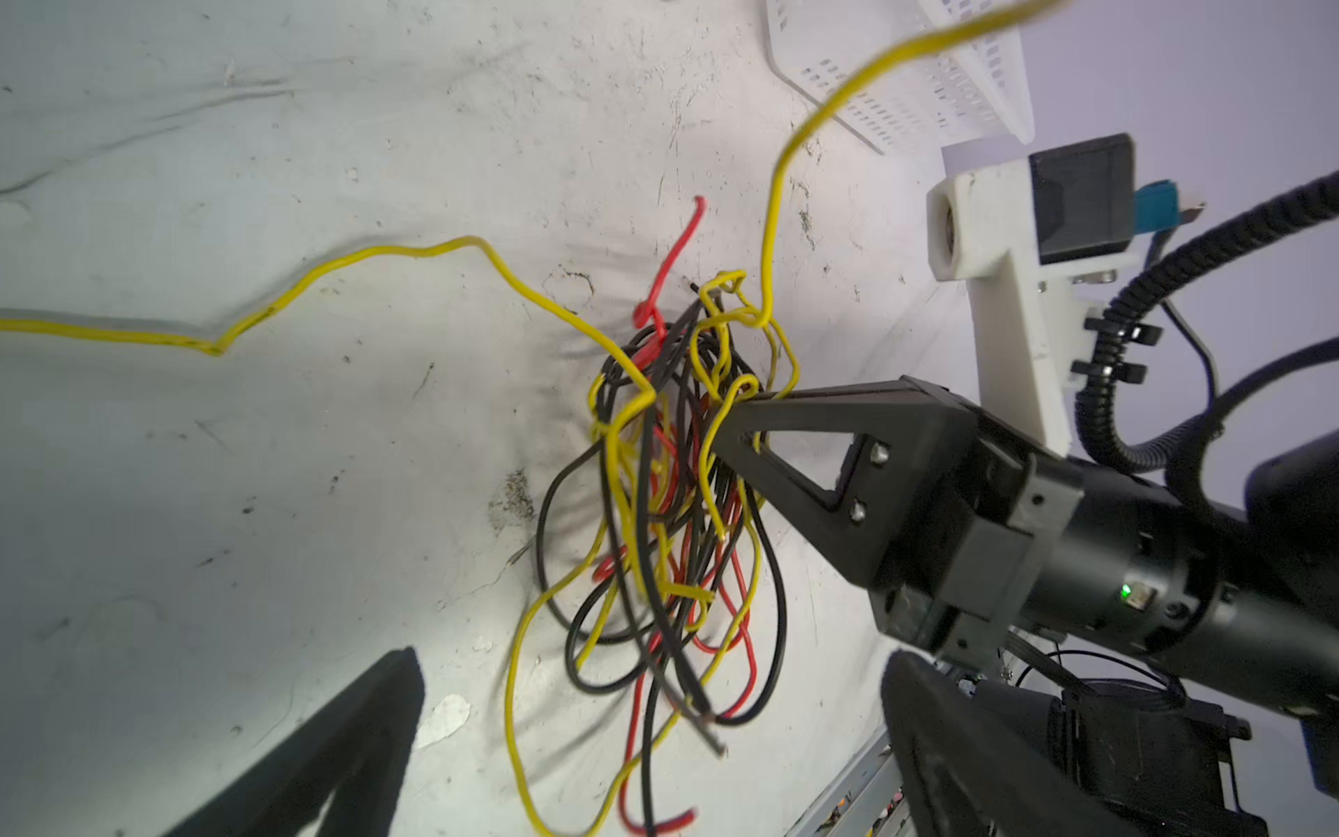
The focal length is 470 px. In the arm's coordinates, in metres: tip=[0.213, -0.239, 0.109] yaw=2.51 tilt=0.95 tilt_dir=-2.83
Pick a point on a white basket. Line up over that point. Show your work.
White basket: pixel (955, 97)
Going straight down, the gripper lands at: (482, 625)
Gap right in the picture ≈ 0.274 m
Gap up in the picture ≈ 0.312 m
Picture right, in the arm's axes = (cos(yaw), sin(yaw)) = (cos(2.51), sin(2.51)) = (-0.807, 0.590)
Picture up, in the arm's axes = (-sin(yaw), cos(yaw)) = (-0.590, -0.807)
Move = gap right × picture right + gap up × picture up = 0.274 × (-0.807, 0.590) + 0.312 × (-0.590, -0.807) = (-0.405, -0.090) m
New position = tip + move = (0.213, -0.239) + (-0.405, -0.090) = (-0.192, -0.329) m
Distance to move = √((-0.405)² + (-0.090)²) = 0.415 m
Lined up already (within 0.02 m)? 0.415 ≥ 0.02, so no
